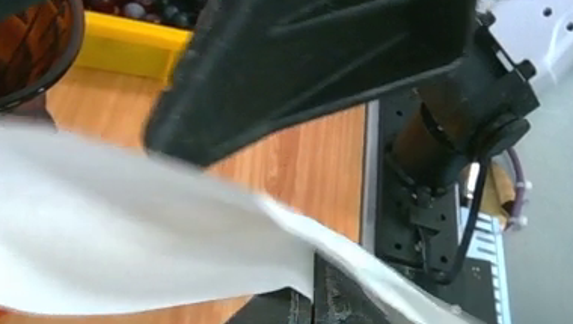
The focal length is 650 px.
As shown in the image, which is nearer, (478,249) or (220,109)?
(220,109)

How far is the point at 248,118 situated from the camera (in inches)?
5.42

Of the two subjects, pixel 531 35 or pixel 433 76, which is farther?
pixel 531 35

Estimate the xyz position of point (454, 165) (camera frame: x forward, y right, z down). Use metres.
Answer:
(0.514, 0.134, 0.003)

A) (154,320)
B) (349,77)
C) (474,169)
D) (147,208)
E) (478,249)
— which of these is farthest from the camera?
(474,169)

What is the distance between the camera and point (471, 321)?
490mm

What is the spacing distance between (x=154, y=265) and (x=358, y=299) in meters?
0.04

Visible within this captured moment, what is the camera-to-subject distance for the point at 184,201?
0.407 feet

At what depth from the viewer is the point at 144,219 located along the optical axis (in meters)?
0.12

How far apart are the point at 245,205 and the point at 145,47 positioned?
1.285 ft

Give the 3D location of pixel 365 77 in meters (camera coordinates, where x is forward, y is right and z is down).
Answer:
(0.152, 0.019, -0.020)

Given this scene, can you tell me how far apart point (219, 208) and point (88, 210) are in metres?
0.02

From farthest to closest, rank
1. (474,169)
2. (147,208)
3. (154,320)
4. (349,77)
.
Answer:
(474,169), (154,320), (349,77), (147,208)

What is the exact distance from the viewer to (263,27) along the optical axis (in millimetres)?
126

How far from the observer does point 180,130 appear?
127 millimetres

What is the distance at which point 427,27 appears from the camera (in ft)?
0.50

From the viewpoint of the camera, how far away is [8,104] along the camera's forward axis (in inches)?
9.02

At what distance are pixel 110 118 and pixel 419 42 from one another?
0.38m

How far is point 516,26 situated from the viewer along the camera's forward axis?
1.447ft

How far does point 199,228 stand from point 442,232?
425 millimetres

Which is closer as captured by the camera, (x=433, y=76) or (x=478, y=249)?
(x=433, y=76)

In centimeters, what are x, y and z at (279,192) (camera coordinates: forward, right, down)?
(50.7, -0.5, 2.4)

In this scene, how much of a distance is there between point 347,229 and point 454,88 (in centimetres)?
13.8
